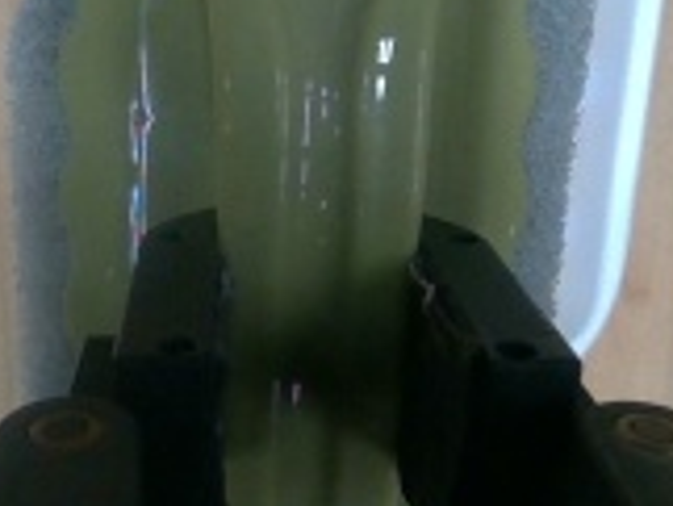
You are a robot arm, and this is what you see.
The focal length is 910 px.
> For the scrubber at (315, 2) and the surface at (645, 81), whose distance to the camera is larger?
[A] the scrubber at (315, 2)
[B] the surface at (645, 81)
[B] the surface at (645, 81)
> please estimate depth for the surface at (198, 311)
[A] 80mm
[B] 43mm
[A] 80mm
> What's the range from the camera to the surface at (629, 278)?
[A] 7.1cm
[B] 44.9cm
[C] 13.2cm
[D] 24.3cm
[D] 24.3cm
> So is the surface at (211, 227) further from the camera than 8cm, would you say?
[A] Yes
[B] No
[A] Yes
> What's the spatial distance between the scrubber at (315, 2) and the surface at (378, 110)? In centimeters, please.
1.2cm
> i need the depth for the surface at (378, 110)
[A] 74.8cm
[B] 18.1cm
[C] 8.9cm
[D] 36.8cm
[C] 8.9cm
